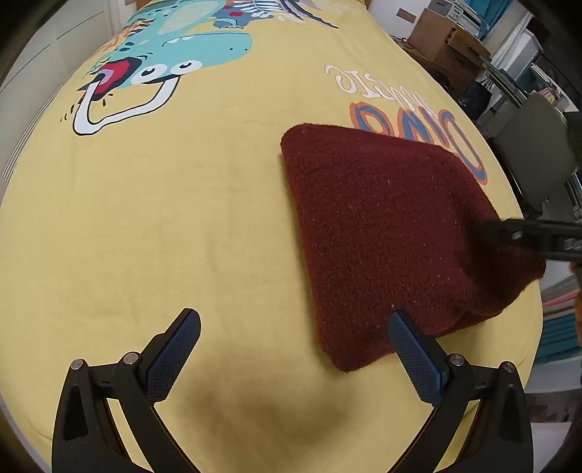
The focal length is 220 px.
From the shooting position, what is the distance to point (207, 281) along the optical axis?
0.173 m

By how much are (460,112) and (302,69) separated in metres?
0.492

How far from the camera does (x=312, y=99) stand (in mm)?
276

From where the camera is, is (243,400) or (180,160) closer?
(243,400)

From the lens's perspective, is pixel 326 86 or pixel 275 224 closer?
pixel 275 224

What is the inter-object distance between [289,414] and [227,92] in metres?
0.384

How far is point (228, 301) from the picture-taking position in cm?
17.0

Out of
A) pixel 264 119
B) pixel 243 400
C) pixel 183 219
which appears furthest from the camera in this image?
pixel 264 119

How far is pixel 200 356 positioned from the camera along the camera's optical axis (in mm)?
151

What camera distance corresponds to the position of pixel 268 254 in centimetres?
18.9

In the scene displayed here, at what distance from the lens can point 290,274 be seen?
0.186 metres

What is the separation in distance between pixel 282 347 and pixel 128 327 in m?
0.139

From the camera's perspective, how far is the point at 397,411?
0.529ft

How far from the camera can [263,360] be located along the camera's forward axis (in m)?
0.158

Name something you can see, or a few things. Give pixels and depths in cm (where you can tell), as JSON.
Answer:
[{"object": "dark red fleece garment", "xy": [385, 233]}, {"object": "chair", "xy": [538, 153]}, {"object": "yellow dinosaur-print sheet", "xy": [181, 218], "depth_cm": 18.7}]

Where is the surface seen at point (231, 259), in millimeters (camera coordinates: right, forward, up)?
(-51, 182, -10)

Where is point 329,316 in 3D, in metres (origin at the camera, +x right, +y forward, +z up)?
(0.027, 0.158, -0.050)

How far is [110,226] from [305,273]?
0.203m
